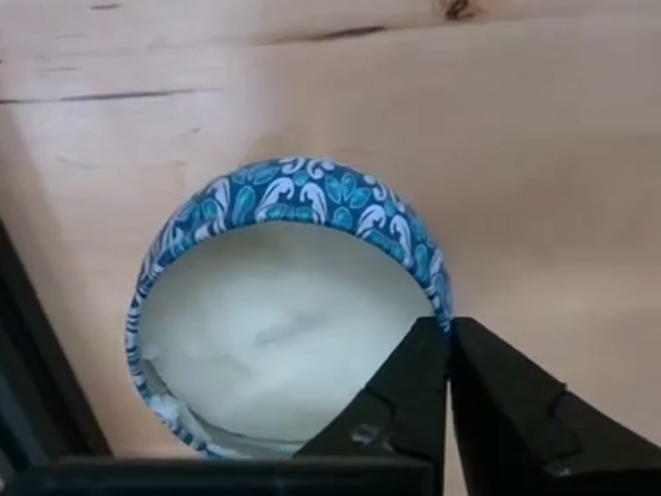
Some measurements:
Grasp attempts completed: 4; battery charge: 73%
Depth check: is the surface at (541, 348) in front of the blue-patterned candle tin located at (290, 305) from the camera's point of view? nope
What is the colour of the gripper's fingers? Black
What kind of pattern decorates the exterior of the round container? The exterior bears a pattern of leaf-like shapes and curling scrolls.
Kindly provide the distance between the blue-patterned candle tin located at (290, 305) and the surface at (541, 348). 71 millimeters
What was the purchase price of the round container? The price of the round container cannot be determined from the photo.
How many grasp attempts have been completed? 4 grasp attempts
